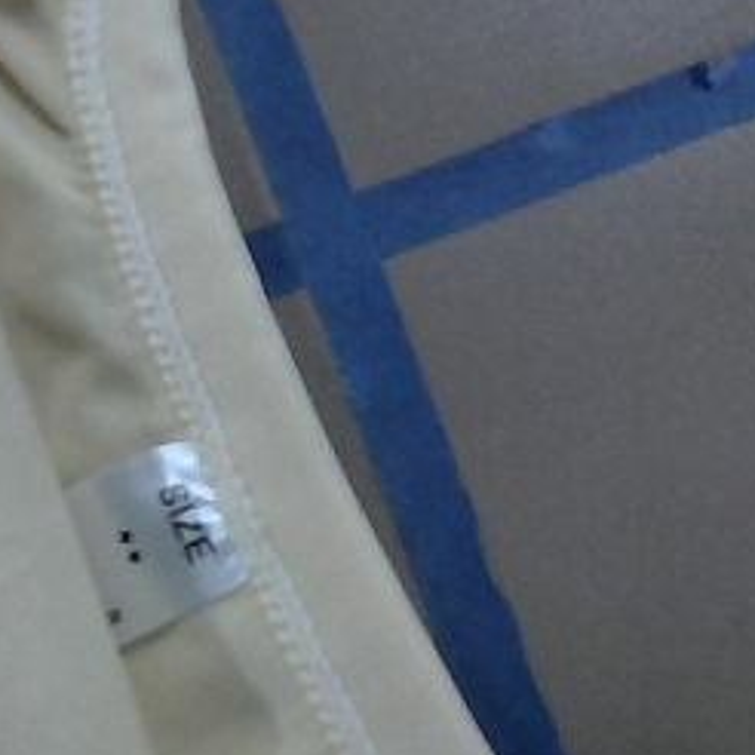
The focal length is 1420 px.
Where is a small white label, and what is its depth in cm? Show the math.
Pixel: (154, 541)
Opposite edges: (122, 464), (186, 613)
Size in pixels = √((186 - 122)² + (613 - 464)²) = 162 px
Physical size ≈ 2.0 cm
Distance from the camera = focal length × physical size / size in pixels = 1420 × 2.0 / 162 = 17.5 cm
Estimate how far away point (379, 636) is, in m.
0.167
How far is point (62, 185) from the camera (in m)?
0.186
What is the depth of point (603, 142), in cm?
18.4
